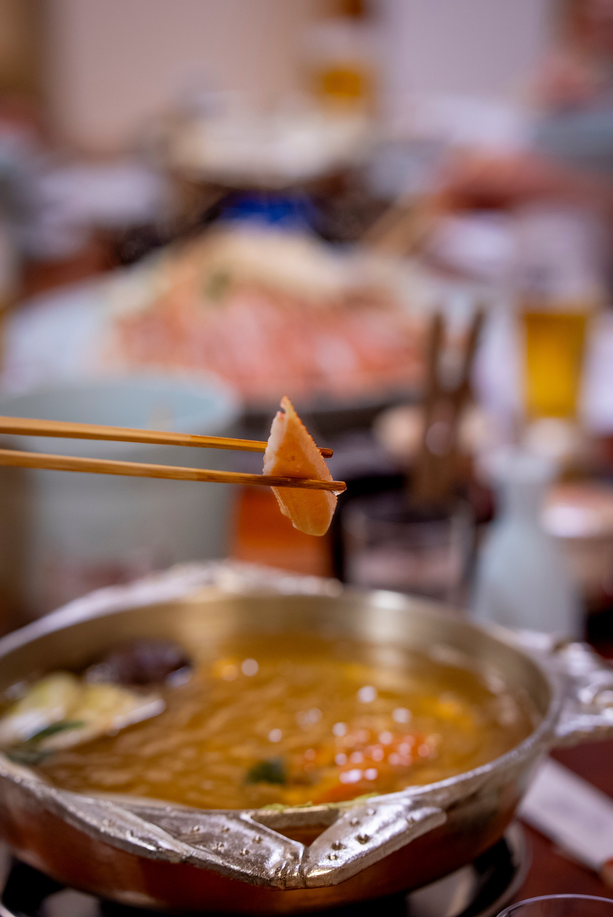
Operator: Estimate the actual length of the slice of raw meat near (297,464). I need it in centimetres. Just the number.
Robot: 5.2
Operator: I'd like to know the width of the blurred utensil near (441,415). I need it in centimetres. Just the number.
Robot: 2.2
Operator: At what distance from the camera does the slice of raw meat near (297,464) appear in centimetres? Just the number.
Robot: 51.9
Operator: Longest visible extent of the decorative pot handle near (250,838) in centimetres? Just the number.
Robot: 16.2
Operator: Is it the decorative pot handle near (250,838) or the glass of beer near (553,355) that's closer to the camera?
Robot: decorative pot handle
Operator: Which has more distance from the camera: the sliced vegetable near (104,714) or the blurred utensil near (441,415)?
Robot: blurred utensil
